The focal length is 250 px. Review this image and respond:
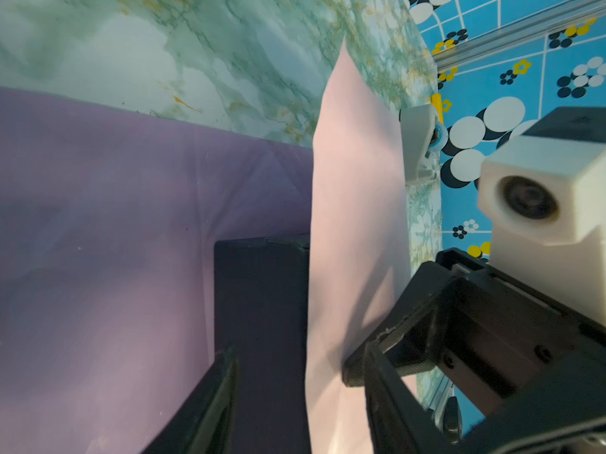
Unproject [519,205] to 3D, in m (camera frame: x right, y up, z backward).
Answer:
(0.088, 0.008, -0.106)

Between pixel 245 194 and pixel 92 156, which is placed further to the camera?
pixel 245 194

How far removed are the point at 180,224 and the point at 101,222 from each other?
0.036 meters

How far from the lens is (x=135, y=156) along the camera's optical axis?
123mm

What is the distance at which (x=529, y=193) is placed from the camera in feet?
0.329

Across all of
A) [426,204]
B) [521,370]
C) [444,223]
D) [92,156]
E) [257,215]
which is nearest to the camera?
[92,156]

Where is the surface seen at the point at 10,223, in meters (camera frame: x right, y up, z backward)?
(-0.109, 0.001, -0.092)

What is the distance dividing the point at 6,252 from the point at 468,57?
896 mm

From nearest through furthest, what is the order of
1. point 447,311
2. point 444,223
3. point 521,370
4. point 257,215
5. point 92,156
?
point 92,156 < point 521,370 < point 447,311 < point 257,215 < point 444,223

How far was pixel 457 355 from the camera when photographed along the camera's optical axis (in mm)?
163

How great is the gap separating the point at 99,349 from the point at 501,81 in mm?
873

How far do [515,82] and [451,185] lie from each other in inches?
10.34

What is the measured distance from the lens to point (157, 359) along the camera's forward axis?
13.3cm

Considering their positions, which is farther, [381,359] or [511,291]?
[511,291]

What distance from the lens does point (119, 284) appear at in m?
0.119

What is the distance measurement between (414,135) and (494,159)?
0.341 metres

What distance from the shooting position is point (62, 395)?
0.345 feet

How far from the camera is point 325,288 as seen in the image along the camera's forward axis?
0.119m

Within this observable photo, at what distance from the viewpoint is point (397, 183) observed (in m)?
0.179

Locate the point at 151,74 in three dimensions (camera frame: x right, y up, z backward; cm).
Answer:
(-8.0, 7.6, -12.9)

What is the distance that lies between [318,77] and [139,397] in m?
0.266

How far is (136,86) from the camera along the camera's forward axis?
0.403ft

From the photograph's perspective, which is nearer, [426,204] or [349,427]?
[349,427]
